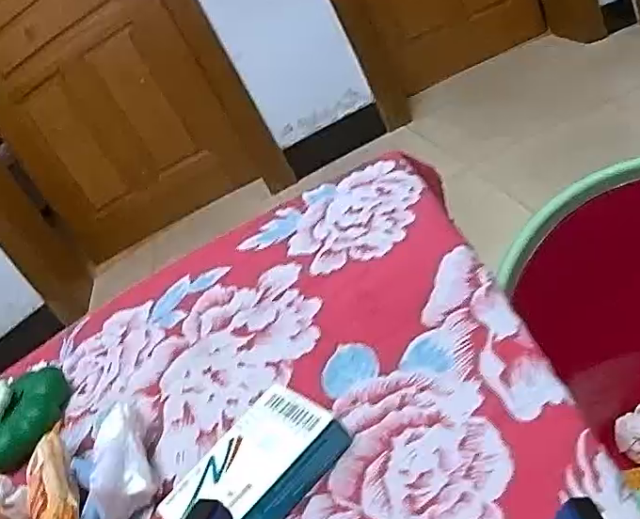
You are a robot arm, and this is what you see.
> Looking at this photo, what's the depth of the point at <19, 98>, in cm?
Its depth is about 189.7 centimeters.
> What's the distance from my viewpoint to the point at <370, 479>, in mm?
Close to 237 millimeters.
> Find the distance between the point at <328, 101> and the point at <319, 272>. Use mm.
Roughly 1606 millimeters.
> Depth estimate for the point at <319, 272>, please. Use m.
Roughly 0.387 meters from the viewpoint.
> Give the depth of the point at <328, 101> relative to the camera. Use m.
That's 1.899 meters.
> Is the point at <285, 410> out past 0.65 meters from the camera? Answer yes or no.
no
